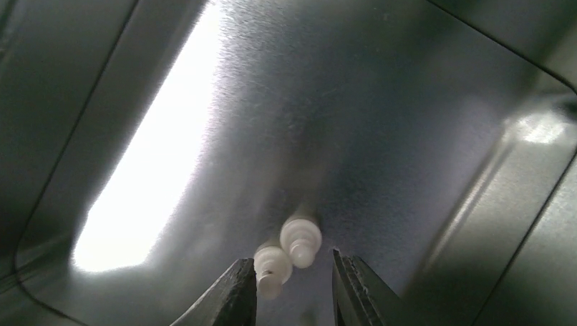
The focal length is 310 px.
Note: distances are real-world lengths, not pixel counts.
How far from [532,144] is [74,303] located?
200 mm

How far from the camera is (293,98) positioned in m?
0.121

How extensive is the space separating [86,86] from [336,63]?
0.323 ft

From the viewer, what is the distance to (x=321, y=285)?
12.6 centimetres

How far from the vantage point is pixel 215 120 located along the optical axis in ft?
0.401

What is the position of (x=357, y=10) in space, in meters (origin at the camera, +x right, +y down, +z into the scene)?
(0.027, -0.059, 0.118)

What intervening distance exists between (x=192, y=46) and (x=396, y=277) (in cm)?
12.4

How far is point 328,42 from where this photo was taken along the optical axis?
0.392 ft

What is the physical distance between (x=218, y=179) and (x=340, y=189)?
0.049 metres

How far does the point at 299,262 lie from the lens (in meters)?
0.116

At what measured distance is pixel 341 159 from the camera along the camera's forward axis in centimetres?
12.3

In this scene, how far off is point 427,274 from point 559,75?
96 mm

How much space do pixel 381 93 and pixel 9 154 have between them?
0.147m

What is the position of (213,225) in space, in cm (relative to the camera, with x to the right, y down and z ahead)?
(-3.0, 2.5, 12.5)

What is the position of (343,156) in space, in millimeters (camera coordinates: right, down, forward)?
(22, -3, 123)

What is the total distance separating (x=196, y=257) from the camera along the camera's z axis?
0.126 meters

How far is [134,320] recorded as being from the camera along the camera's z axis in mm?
128

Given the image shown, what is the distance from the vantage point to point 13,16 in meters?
0.120
